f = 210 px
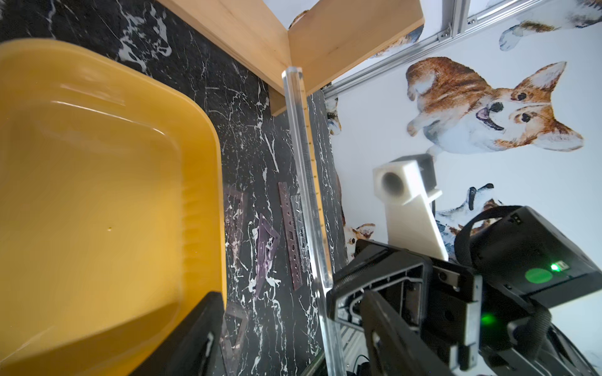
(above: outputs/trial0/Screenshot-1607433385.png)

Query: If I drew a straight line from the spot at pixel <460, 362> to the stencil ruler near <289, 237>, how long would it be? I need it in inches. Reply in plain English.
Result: The spot at pixel <460, 362> and the stencil ruler near <289, 237> sit about 12.6 in from each other.
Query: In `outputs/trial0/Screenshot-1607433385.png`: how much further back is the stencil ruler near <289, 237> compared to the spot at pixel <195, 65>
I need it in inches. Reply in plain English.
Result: Behind the spot at pixel <195, 65>, at a greater camera distance, sits the stencil ruler near <289, 237>, by 4.7 in.
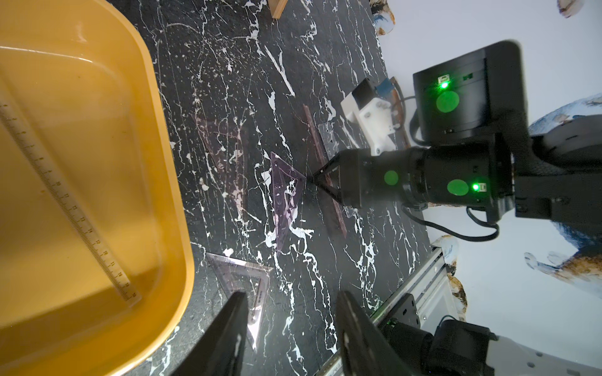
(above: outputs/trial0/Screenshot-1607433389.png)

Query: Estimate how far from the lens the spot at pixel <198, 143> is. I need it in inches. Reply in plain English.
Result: From where the picture was taken, the spot at pixel <198, 143> is about 9.4 in away.
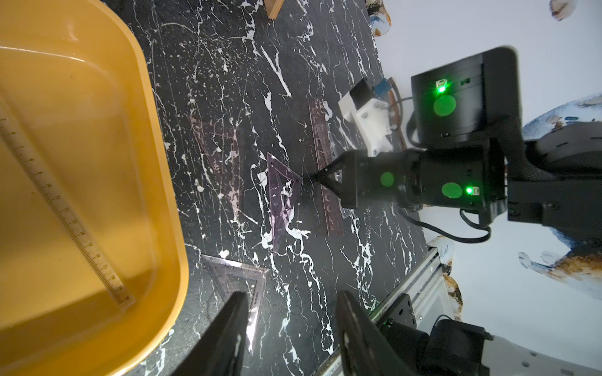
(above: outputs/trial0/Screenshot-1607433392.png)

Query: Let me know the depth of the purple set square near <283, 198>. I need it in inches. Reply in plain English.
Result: The distance from the camera to the purple set square near <283, 198> is 11.6 in.
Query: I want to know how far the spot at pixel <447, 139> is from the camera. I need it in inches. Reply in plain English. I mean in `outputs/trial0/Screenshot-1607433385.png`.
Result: The spot at pixel <447, 139> sits 23.8 in from the camera.
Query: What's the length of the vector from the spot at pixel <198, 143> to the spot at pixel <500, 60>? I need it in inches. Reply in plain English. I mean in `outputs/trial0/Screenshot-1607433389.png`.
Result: The real-world distance between the spot at pixel <198, 143> and the spot at pixel <500, 60> is approximately 11.0 in.
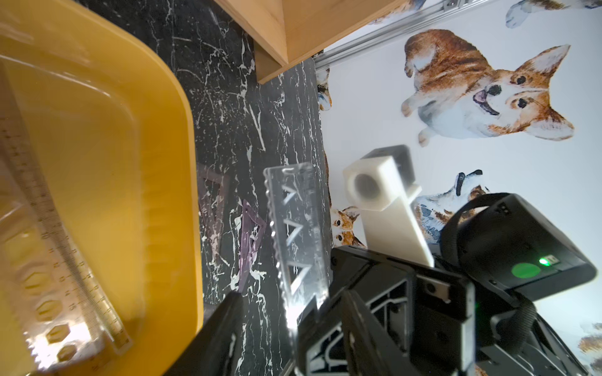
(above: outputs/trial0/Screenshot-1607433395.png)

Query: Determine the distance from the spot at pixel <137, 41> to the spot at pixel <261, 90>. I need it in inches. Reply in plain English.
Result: In the real scene, the spot at pixel <137, 41> and the spot at pixel <261, 90> are separated by 10.5 in, point to point.
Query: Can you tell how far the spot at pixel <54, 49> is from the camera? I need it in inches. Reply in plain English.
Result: Seen from the camera, the spot at pixel <54, 49> lies at a depth of 5.6 in.
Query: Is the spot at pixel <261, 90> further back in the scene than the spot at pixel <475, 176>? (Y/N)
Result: N
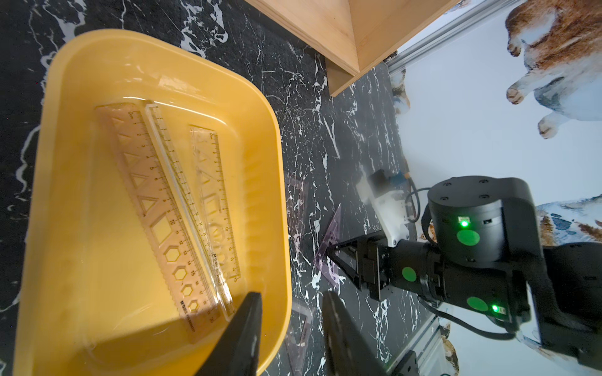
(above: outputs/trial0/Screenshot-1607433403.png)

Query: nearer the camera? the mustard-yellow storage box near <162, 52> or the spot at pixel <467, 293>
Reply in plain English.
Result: Between the mustard-yellow storage box near <162, 52> and the spot at pixel <467, 293>, the one that comes first in depth is the mustard-yellow storage box near <162, 52>.
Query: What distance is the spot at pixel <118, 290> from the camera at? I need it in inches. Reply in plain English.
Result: The scene depth at the spot at pixel <118, 290> is 6.5 in.
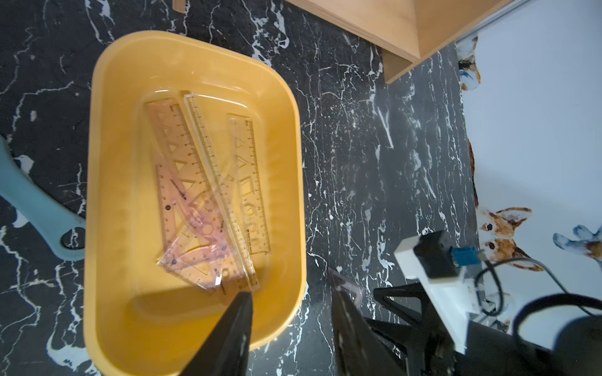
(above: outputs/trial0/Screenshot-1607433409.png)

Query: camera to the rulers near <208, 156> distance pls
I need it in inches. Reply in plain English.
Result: The camera sees the rulers near <208, 156> at a depth of 9.0 in.
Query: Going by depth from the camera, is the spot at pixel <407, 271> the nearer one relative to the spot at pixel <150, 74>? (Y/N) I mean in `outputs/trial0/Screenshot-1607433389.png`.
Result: N
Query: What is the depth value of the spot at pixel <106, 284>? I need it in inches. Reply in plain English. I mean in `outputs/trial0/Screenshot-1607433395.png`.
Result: Measured from the camera, the spot at pixel <106, 284> is 6.6 in away.
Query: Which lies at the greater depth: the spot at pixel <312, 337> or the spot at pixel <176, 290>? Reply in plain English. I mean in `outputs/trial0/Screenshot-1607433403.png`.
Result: Between the spot at pixel <312, 337> and the spot at pixel <176, 290>, the one lying at greater depth is the spot at pixel <312, 337>.
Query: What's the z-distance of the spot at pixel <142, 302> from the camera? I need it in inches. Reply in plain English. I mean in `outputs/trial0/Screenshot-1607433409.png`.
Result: The camera is separated from the spot at pixel <142, 302> by 7.5 in.
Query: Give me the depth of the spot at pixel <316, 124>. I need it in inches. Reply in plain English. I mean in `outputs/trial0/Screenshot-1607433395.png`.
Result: The distance from the camera to the spot at pixel <316, 124> is 25.6 in.
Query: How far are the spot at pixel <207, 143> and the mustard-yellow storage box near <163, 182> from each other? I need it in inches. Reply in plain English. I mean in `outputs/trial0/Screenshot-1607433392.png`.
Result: Between the spot at pixel <207, 143> and the mustard-yellow storage box near <163, 182>, the distance is 3.9 in.
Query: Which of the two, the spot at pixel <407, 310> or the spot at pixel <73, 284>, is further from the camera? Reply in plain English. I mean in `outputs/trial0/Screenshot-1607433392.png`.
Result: Comparing how far the spot at pixel <407, 310> and the spot at pixel <73, 284> are from the camera, the farther is the spot at pixel <407, 310>.
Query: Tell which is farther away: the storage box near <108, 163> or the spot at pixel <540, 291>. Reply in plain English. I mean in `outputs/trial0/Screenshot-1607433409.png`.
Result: Depth comparison of the storage box near <108, 163> and the spot at pixel <540, 291>: the farther is the spot at pixel <540, 291>.
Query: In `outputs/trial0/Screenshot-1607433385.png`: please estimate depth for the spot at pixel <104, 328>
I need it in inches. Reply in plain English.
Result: Along the camera's viewing axis, the spot at pixel <104, 328> is 7.2 in out.
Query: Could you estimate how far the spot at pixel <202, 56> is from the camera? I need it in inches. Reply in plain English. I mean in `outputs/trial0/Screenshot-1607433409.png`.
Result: The camera sees the spot at pixel <202, 56> at a depth of 7.5 in.
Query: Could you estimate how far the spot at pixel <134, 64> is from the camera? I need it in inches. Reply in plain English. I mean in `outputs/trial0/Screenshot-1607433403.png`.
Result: The z-distance from the camera to the spot at pixel <134, 64> is 6.5 in.
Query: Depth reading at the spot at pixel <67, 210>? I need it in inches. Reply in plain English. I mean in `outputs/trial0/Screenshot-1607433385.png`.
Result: The scene depth at the spot at pixel <67, 210> is 6.9 in.
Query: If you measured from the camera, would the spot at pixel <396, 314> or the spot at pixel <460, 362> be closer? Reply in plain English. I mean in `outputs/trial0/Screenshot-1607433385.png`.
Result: Of the spot at pixel <396, 314> and the spot at pixel <460, 362>, the lower depth value goes to the spot at pixel <396, 314>.
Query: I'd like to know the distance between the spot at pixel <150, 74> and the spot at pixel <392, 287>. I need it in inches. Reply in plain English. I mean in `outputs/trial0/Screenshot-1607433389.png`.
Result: The distance from the spot at pixel <150, 74> to the spot at pixel <392, 287> is 18.6 in.
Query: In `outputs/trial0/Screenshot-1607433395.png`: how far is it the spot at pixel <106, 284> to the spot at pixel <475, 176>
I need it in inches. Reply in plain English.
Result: The real-world distance between the spot at pixel <106, 284> and the spot at pixel <475, 176> is approximately 28.8 in.
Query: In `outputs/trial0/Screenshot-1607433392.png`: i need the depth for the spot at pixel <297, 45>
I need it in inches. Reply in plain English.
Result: Along the camera's viewing axis, the spot at pixel <297, 45> is 14.3 in out.
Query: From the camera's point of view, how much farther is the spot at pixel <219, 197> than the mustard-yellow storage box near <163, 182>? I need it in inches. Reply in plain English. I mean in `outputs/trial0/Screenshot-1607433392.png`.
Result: The extra depth of the spot at pixel <219, 197> over the mustard-yellow storage box near <163, 182> is 3.5 in.
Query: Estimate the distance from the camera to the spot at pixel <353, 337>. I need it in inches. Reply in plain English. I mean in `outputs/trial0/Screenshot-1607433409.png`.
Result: In camera coordinates, the spot at pixel <353, 337> has a depth of 2.6 in.
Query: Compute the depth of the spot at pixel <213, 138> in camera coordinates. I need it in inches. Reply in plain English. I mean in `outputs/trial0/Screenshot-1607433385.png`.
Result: The scene depth at the spot at pixel <213, 138> is 9.6 in.
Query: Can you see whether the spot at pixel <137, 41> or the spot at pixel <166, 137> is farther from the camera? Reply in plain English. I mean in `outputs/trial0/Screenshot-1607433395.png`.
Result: Of the spot at pixel <137, 41> and the spot at pixel <166, 137>, the one with the larger depth is the spot at pixel <166, 137>.
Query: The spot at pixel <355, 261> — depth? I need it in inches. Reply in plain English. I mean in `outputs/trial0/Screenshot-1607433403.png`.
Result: Relative to the camera, the spot at pixel <355, 261> sits at a depth of 13.1 in.
